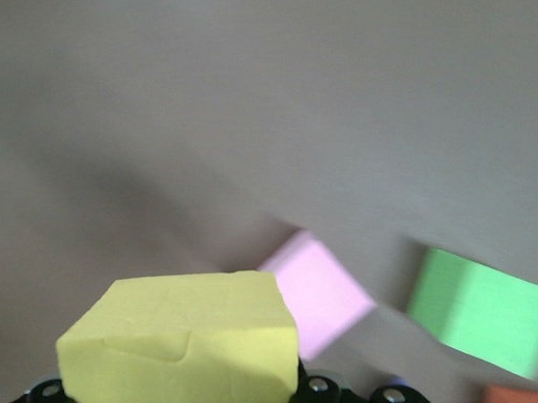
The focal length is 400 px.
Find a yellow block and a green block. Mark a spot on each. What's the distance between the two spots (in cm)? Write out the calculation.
Yellow block: at (179, 358), depth ~ 10.2 cm
Green block: at (481, 310), depth ~ 26.0 cm
Difference in the image plane ~ 18.3 cm
Depth difference = 26.0 - 10.2 = 15.8 cm
Straight-line distance = sqrt(difference in the image plane**2 + depth difference**2) = sqrt(18.3**2 + 15.8**2) = 24.2 cm
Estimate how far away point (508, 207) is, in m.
0.31
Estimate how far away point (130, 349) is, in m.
0.10
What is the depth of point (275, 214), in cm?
32.8
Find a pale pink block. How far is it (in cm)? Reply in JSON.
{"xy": [327, 301], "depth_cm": 26.5}
